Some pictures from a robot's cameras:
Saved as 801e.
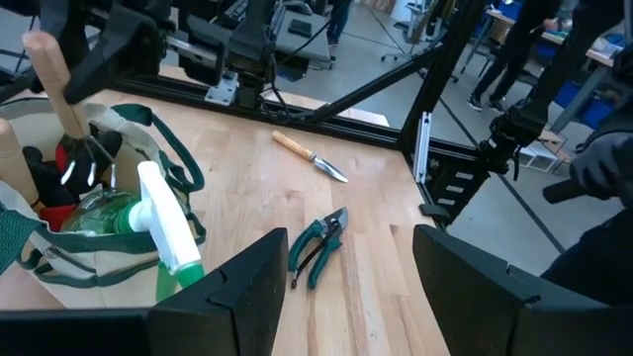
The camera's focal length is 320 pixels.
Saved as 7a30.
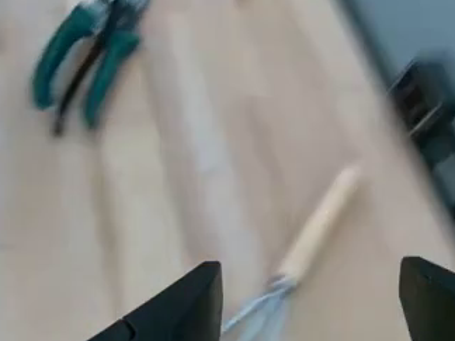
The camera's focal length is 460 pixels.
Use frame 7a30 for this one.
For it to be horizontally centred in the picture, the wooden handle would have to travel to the left.
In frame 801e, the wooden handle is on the left.
